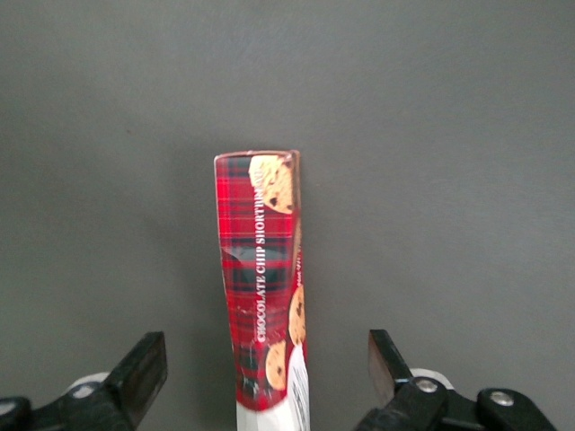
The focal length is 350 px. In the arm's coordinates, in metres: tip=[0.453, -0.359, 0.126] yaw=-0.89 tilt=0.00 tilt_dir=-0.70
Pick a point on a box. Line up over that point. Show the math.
Box: at (260, 269)
Going straight down, the gripper lands at: (267, 305)
Gap right in the picture: about -0.003 m
Gap up in the picture: about 0.022 m
Picture right, in the arm's axes = (cos(yaw), sin(yaw)) = (cos(-0.89), sin(-0.89)) = (0.629, -0.777)
Picture up, in the arm's axes = (-sin(yaw), cos(yaw)) = (0.777, 0.629)
Move = gap right * picture right + gap up * picture up = -0.003 * (0.629, -0.777) + 0.022 * (0.777, 0.629) = (0.015, 0.016) m
Target = tip + move = (0.453, -0.359) + (0.015, 0.016) = (0.468, -0.343) m
Length of the move = sqrt(0.015^2 + 0.016^2) = 0.022 m
Lined up before the move (within 0.02 m)? 0.022 >= 0.02, so no
